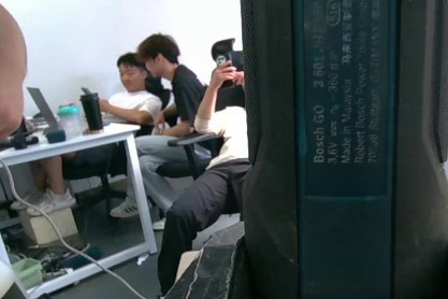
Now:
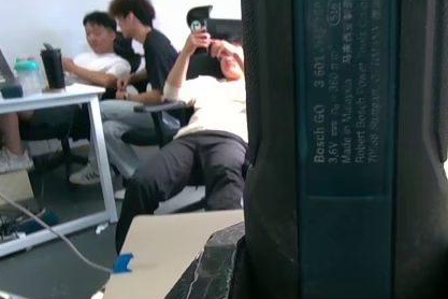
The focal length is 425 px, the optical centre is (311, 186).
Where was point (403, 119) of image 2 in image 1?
on the gripper
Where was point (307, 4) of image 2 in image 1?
on the gripper
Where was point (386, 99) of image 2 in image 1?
on the gripper
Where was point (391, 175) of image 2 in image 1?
on the gripper
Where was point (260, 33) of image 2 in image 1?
on the gripper
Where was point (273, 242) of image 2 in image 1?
on the gripper
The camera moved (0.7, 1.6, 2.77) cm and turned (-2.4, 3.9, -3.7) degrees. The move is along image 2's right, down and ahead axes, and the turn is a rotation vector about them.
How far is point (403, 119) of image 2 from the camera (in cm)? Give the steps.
Match in image 1: it moves with the camera, so can't triangulate
Estimated depth ≈ 6.3 cm
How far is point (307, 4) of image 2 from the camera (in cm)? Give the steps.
Match in image 1: it moves with the camera, so can't triangulate
Estimated depth ≈ 6.1 cm
